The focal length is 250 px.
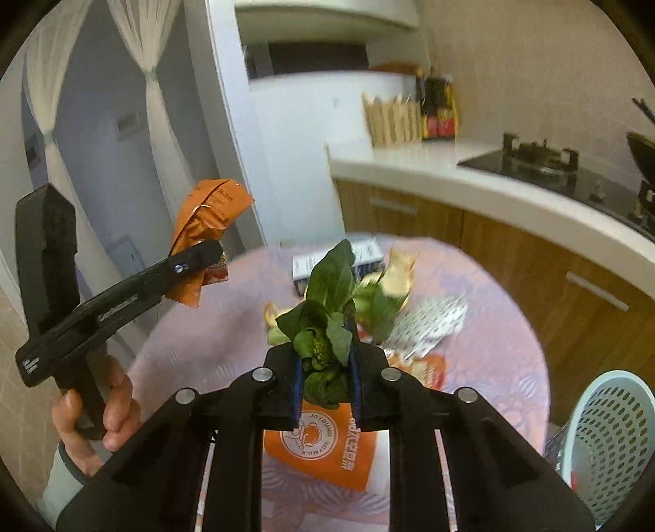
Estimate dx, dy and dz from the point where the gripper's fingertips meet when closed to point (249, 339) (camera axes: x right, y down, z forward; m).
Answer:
(-0.104, 0.062, 0.187)

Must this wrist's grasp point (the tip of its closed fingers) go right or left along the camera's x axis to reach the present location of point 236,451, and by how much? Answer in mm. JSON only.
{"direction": "left", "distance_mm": 23}

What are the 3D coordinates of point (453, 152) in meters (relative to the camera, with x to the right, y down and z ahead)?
(0.338, -0.306, 0.564)

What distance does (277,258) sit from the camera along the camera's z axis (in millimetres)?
466

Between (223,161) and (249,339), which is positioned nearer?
(249,339)

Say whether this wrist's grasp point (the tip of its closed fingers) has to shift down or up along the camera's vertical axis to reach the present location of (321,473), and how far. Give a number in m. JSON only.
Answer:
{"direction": "down", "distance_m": 0.121}

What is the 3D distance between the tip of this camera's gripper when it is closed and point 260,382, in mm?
59

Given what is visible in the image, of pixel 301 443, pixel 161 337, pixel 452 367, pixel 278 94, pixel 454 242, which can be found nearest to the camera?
pixel 301 443

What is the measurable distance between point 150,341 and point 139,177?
167.9cm

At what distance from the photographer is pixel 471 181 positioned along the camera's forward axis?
357 millimetres

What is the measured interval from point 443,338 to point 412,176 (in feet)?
1.084

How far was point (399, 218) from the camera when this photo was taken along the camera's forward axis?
56.0 cm

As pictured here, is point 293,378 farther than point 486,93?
No

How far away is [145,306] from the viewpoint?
11.4 cm

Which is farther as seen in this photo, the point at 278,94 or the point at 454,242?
the point at 278,94

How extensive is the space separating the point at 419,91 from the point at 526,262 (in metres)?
0.662

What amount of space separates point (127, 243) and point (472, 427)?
216.9cm

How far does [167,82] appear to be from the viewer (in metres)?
0.540

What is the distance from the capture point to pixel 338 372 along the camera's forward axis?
0.099 meters

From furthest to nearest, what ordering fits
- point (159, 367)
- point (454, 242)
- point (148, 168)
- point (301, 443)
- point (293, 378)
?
point (148, 168) → point (454, 242) → point (159, 367) → point (301, 443) → point (293, 378)

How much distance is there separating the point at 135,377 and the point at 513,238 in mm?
646

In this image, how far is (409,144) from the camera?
2.254 ft

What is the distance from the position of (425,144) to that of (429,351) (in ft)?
2.221

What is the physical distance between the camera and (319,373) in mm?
99

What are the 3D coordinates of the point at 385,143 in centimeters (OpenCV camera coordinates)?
(16.8, -35.4, 65.3)

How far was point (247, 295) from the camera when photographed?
0.397 metres

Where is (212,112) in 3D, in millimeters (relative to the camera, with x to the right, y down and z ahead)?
(-321, -430, 554)
